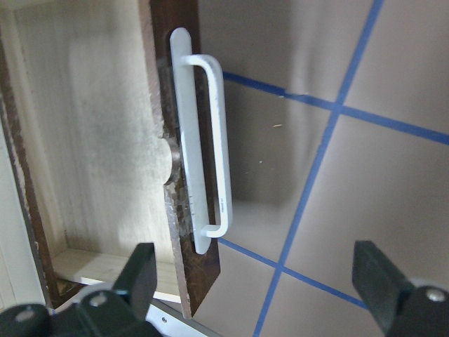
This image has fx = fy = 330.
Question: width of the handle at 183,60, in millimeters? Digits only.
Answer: 39

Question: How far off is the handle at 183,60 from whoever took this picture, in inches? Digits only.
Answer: 10.3

